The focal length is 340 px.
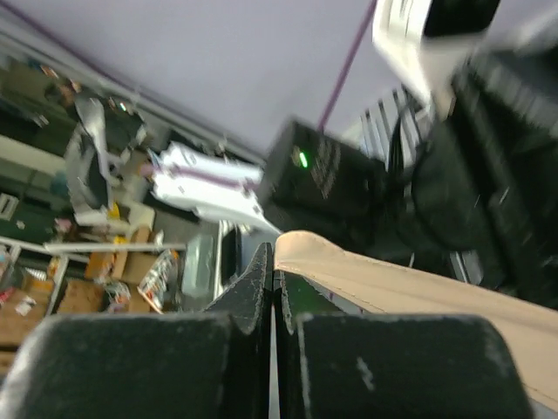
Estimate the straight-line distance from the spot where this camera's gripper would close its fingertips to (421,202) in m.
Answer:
0.084

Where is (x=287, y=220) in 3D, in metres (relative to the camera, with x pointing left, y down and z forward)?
(-0.006, 0.006, 0.201)

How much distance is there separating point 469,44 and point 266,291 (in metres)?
0.144

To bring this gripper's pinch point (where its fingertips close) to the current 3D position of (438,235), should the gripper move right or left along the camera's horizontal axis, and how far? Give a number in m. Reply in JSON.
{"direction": "right", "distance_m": 0.085}

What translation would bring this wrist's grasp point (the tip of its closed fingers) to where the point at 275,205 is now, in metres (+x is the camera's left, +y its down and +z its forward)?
(-0.001, -0.020, 0.041)

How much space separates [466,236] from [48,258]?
12.154 ft

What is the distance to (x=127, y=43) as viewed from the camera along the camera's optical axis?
49.5cm

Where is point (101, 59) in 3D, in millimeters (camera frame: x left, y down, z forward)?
(270, -231, 518)

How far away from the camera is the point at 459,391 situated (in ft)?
0.098

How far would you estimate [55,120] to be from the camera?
3035mm

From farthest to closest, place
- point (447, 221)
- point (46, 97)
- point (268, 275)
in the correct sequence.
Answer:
point (46, 97) → point (447, 221) → point (268, 275)

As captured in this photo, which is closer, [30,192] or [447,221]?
[447,221]

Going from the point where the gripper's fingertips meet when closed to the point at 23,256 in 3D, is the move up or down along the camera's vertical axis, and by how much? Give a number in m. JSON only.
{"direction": "down", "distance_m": 0.392}

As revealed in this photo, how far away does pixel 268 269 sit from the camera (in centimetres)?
11.2

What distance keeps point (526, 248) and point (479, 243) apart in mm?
19

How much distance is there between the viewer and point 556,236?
0.116 meters

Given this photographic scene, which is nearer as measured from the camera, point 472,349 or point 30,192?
point 472,349

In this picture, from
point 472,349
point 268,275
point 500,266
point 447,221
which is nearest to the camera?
point 472,349

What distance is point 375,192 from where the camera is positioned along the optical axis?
199 millimetres

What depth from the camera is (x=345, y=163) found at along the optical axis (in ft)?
0.631

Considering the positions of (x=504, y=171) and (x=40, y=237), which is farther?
(x=40, y=237)

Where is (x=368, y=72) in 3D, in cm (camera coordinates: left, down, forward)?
(-14.9, -22.8, 55.9)

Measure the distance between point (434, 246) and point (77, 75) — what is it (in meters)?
0.571

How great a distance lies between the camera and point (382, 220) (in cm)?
20.6

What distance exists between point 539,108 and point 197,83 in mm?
532

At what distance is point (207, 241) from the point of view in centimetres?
100.7

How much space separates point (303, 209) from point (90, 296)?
3.266 meters
